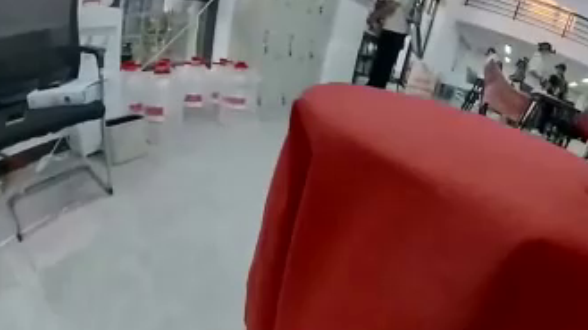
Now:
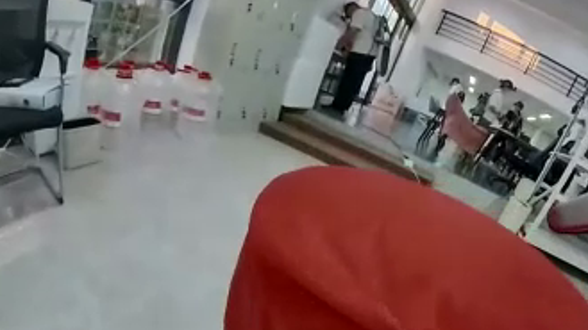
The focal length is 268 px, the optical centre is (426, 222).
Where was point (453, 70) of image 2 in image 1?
[487, 41]
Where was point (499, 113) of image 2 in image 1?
[541, 77]
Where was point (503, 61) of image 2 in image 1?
[538, 26]
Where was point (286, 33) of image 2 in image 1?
[316, 16]
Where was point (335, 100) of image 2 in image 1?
[370, 81]
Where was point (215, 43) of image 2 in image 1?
[247, 33]
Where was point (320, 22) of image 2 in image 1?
[348, 2]
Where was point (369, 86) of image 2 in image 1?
[402, 66]
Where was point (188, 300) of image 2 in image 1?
[240, 270]
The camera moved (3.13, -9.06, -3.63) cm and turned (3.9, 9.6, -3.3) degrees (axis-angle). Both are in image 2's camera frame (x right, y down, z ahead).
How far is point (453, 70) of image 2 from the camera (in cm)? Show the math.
In image 1: (487, 41)
Lens distortion: too large to triangulate
Estimated depth: about 533.4 cm
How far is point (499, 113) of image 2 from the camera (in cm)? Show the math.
In image 1: (541, 77)
Lens distortion: too large to triangulate
Estimated depth: about 442.9 cm
